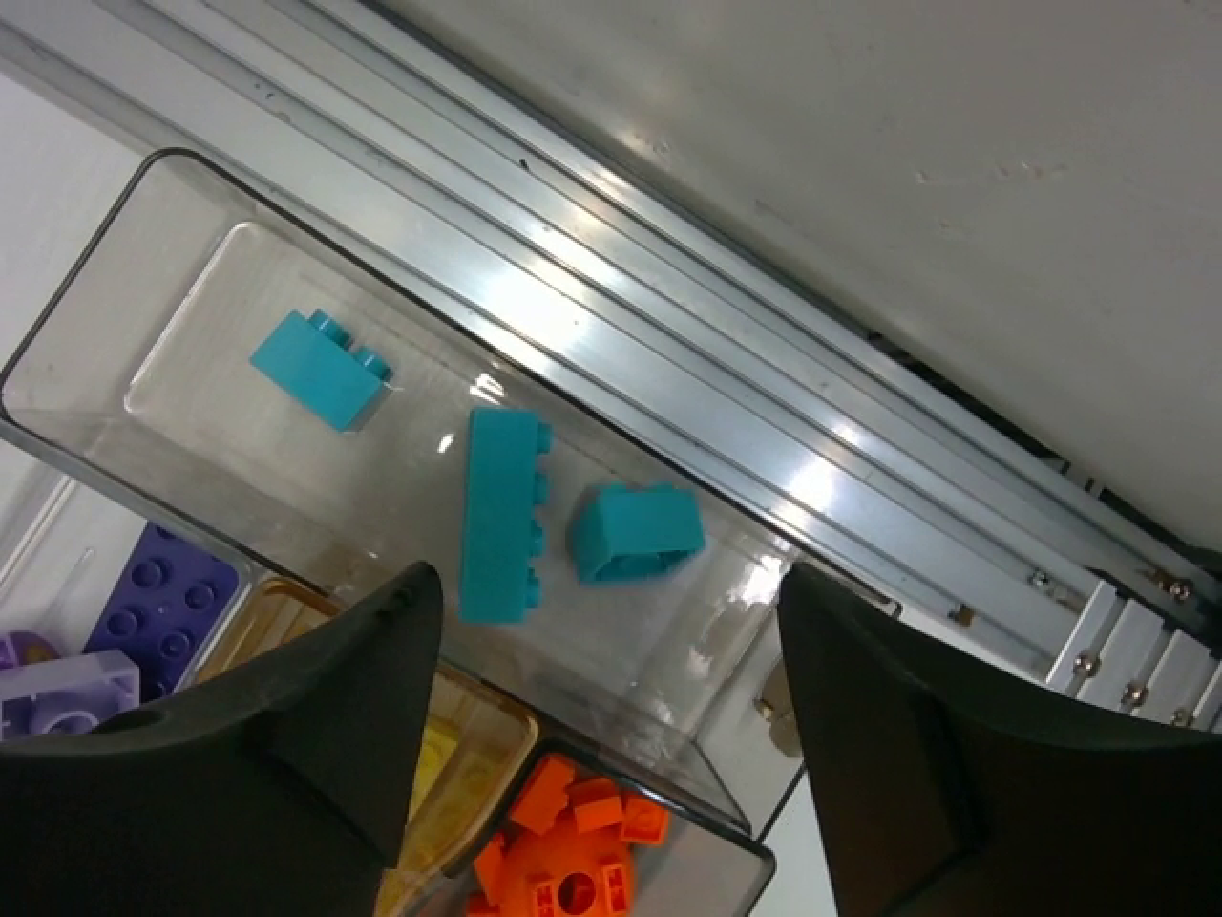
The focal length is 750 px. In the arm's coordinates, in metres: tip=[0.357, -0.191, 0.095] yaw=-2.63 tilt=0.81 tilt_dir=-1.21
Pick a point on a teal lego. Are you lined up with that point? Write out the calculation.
Teal lego: at (503, 535)
Going straight down, the gripper lands at: (562, 519)
Error right in the picture ≈ -0.021 m
Error up in the picture ≈ 0.000 m
Picture right, in the arm's axes = (cos(yaw), sin(yaw)) = (cos(-2.63), sin(-2.63)) = (-0.872, -0.490)
Picture up, in the arm's axes = (-sin(yaw), cos(yaw)) = (0.490, -0.872)
Move = error right × picture right + error up × picture up = -0.021 × (-0.872, -0.490) + 0.000 × (0.490, -0.872) = (0.018, 0.010) m
Goal = tip + move = (0.357, -0.191) + (0.018, 0.010) = (0.375, -0.181) m
Length of the move = √(0.018² + 0.010²) = 0.021 m
Lined up (within 0.02 m)? 0.021 ≥ 0.02, so no
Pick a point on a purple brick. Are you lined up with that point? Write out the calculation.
Purple brick: at (172, 593)
Going straight down, the gripper lands at: (562, 519)
Error right in the picture ≈ -0.117 m
Error up in the picture ≈ -0.016 m
Picture right, in the arm's axes = (cos(yaw), sin(yaw)) = (cos(-2.63), sin(-2.63)) = (-0.872, -0.490)
Picture up, in the arm's axes = (-sin(yaw), cos(yaw)) = (0.490, -0.872)
Move = error right × picture right + error up × picture up = -0.117 × (-0.872, -0.490) + (-0.016) × (0.490, -0.872) = (0.094, 0.071) m
Goal = tip + move = (0.357, -0.191) + (0.094, 0.071) = (0.451, -0.120) m
Length of the move = √(0.094² + 0.071²) = 0.118 m
Lined up (within 0.02 m)? 0.118 ≥ 0.02, so no
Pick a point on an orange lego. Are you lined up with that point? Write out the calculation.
Orange lego: at (545, 797)
Going straight down, the gripper lands at: (562, 519)
Error right in the picture ≈ -0.009 m
Error up in the picture ≈ -0.089 m
Picture right, in the arm's axes = (cos(yaw), sin(yaw)) = (cos(-2.63), sin(-2.63)) = (-0.872, -0.490)
Picture up, in the arm's axes = (-sin(yaw), cos(yaw)) = (0.490, -0.872)
Move = error right × picture right + error up × picture up = -0.009 × (-0.872, -0.490) + (-0.089) × (0.490, -0.872) = (-0.036, 0.082) m
Goal = tip + move = (0.357, -0.191) + (-0.036, 0.082) = (0.321, -0.109) m
Length of the move = √((-0.036)² + 0.082²) = 0.090 m
Lined up (within 0.02 m)? 0.090 ≥ 0.02, so no
